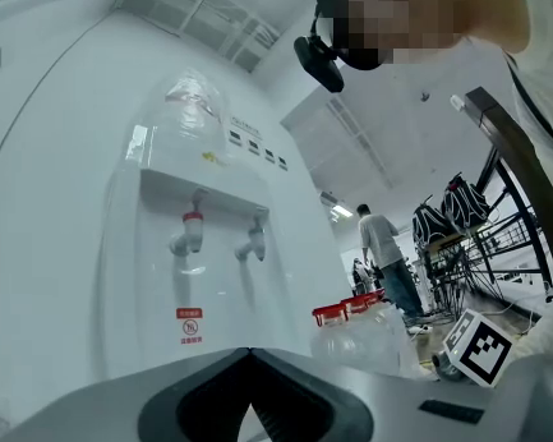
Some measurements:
Query: How far is the point at <215, 182> from the dispenser at <192, 270>?
[A] 10.1 inches
[B] 5.9 inches
Result: B
Query: Give me the depth of the dispenser at <192, 270>.
[A] 6.5 inches
[B] 9.3 inches
Result: B
Query: Tell which is farther away: the point at <170, 238> or the point at <215, 182>.
[A] the point at <215, 182>
[B] the point at <170, 238>
Result: A
Query: Would you say the point at <300, 368> sits under 1 inch away from the camera?
[A] No
[B] Yes
Result: A
